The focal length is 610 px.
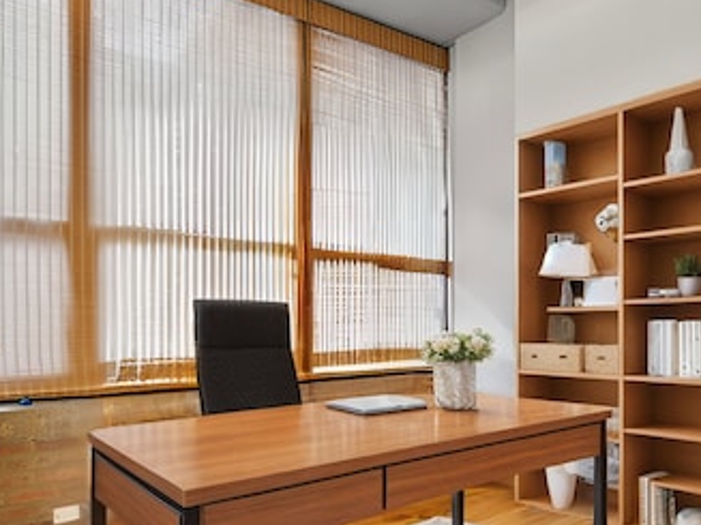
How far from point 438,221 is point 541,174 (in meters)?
1.17

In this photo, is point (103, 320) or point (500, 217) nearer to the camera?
point (103, 320)

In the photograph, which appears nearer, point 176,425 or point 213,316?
point 176,425

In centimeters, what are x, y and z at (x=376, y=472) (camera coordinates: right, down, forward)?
(7, 56, 157)

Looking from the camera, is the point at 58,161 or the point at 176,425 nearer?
the point at 176,425

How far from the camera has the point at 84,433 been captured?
3.01 m

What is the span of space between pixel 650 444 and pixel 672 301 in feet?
2.80

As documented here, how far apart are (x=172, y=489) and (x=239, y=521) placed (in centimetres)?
17

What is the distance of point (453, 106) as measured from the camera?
17.0 ft

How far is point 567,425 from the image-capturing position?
2.14 metres

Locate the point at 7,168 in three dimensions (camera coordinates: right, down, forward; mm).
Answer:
(-1721, -460, 3063)

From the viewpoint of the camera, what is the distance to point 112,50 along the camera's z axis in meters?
3.46

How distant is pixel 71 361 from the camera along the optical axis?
3126mm

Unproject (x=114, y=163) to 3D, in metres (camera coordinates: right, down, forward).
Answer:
(-1.31, -0.53, 3.40)

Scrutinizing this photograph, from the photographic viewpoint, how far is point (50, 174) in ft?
10.5

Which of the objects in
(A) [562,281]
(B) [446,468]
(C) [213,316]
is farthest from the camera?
(A) [562,281]

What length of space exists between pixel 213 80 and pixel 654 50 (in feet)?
8.08

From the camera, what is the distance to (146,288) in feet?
11.3

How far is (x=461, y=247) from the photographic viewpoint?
5.02 m

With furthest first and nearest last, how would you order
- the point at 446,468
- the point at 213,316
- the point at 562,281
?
the point at 562,281 > the point at 213,316 > the point at 446,468

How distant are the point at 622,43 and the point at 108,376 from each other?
3.37 m

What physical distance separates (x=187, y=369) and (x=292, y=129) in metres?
1.75

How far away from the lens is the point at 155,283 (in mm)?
3484
